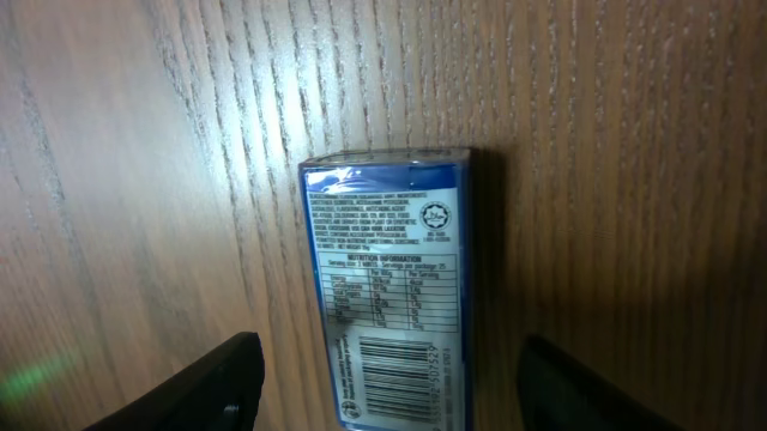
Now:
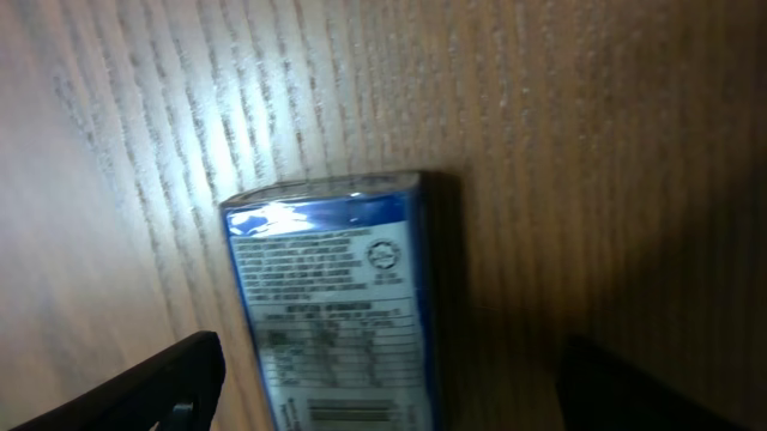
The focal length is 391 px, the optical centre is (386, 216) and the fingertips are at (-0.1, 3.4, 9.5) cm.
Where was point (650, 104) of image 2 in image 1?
[693, 96]
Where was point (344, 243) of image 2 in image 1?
[403, 203]
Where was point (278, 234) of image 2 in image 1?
[347, 191]
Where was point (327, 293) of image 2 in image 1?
[384, 246]
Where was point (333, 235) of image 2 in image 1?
[394, 195]
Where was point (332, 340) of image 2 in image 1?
[384, 286]
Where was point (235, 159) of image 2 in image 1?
[308, 128]
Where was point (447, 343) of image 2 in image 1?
[482, 303]
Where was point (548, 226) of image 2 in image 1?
[584, 205]
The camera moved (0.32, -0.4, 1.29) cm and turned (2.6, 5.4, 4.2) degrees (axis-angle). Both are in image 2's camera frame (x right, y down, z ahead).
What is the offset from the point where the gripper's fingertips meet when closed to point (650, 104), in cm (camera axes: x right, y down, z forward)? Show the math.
Match in image 1: (693, 96)
Lens distortion: small
Without the rotation = (693, 96) rotated by (-2.6, -5.4, -4.2) degrees = (626, 103)
Disparity in x = 626 - 650 = -24 px
Pixels from centre = 626 - 386 = 240 px
Depth = (focal length * move right - pixels from centre * move ahead) / disparity = (391 * 0.32 - 240 * 1.29) / (-24) = (125.12 - 309.6) / (-24) = -184.48 / (-24) = 7.7 cm
Right of the camera = (x - centre x) * depth / focal length = (650 - 386) * 7.7 / 391 = 5.2 cm
Down from the camera = (y - centre y) * depth / focal length = (104 - 216) * 7.7 / 391 = -2.2 cm
Offset = (right, down, depth) - fingertips = (5.2, -2.2, 7.7) - (-0.1, 3.4, 9.5) = (5.3, -5.6, -1.8) cm
Between the fingers? no
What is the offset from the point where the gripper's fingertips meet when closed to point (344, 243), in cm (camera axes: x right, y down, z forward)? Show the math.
Match in image 1: (403, 203)
Lens distortion: small
Without the rotation = (403, 203) rotated by (-2.6, -5.4, -4.2) degrees = (366, 221)
Disparity in x = 366 - 344 = 22 px
Pixels from centre = 366 - 386 = -20 px
Depth = (focal length * move right - pixels from centre * move ahead) / disparity = (391 * 0.32 - (-20) * 1.29) / 22 = (125.12 - (-25.8)) / 22 = 150.92 / 22 = 6.9 cm
Right of the camera = (x - centre x) * depth / focal length = (344 - 386) * 6.9 / 391 = -0.7 cm
Down from the camera = (y - centre y) * depth / focal length = (243 - 216) * 6.9 / 391 = 0.5 cm
Offset = (right, down, depth) - fingertips = (-0.7, 0.5, 6.9) - (-0.1, 3.4, 9.5) = (-0.6, -2.9, -2.6) cm
Between the fingers? no
